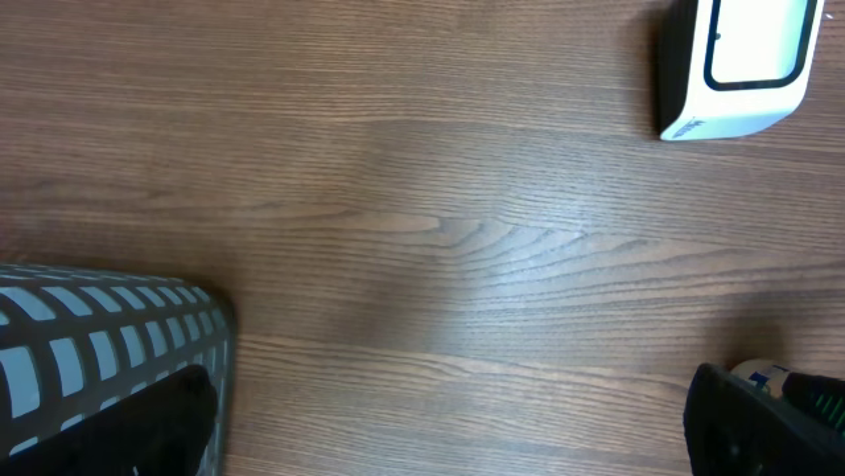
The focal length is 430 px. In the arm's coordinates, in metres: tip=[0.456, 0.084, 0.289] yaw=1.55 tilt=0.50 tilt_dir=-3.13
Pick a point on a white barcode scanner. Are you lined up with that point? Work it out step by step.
White barcode scanner: at (737, 44)
Spot straight below the gripper: (427, 291)
Error right in the image ≈ 0.225 m
Error up in the image ≈ 0.187 m
Image right, in the arm's axes = (cos(yaw), sin(yaw)) = (cos(1.55), sin(1.55)) = (0.021, 1.000)
Image up, in the arm's axes = (-sin(yaw), cos(yaw)) = (-1.000, 0.021)
Move = error right · image right + error up · image up = 0.225 · (0.021, 1.000) + 0.187 · (-1.000, 0.021) = (-0.182, 0.229) m
New position = tip + move = (0.456, 0.084) + (-0.182, 0.229) = (0.274, 0.313) m
Distance to move = √((-0.182)² + 0.229²) = 0.293 m
Lined up (within 0.02 m)? 0.293 ≥ 0.02, so no
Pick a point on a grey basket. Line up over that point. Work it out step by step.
Grey basket: at (103, 329)
Spot straight below the gripper: (427, 291)
Error right in the image ≈ -0.155 m
Error up in the image ≈ -0.007 m
Image right, in the arm's axes = (cos(yaw), sin(yaw)) = (cos(1.55), sin(1.55)) = (0.021, 1.000)
Image up, in the arm's axes = (-sin(yaw), cos(yaw)) = (-1.000, 0.021)
Move = error right · image right + error up · image up = -0.155 · (0.021, 1.000) + (-0.007) · (-1.000, 0.021) = (0.004, -0.155) m
New position = tip + move = (0.456, 0.084) + (0.004, -0.155) = (0.460, -0.071) m
Distance to move = √(0.004² + (-0.155)²) = 0.155 m
Already lined up (within 0.02 m)? 0.155 ≥ 0.02, so no
